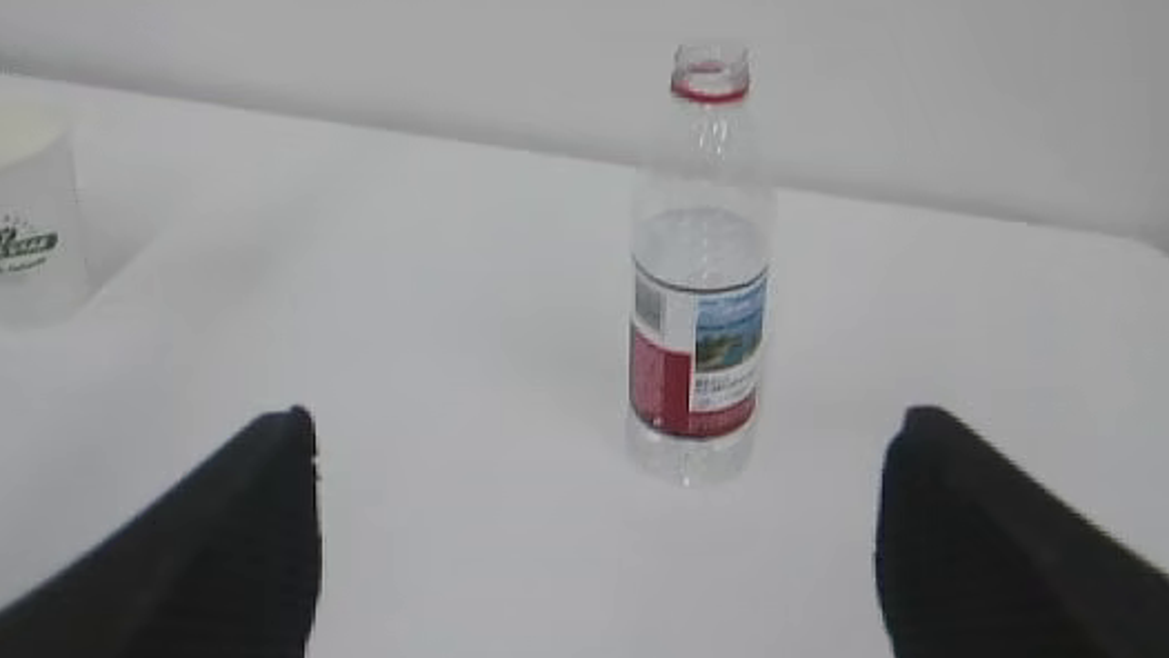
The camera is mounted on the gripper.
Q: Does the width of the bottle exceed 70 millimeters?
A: nope
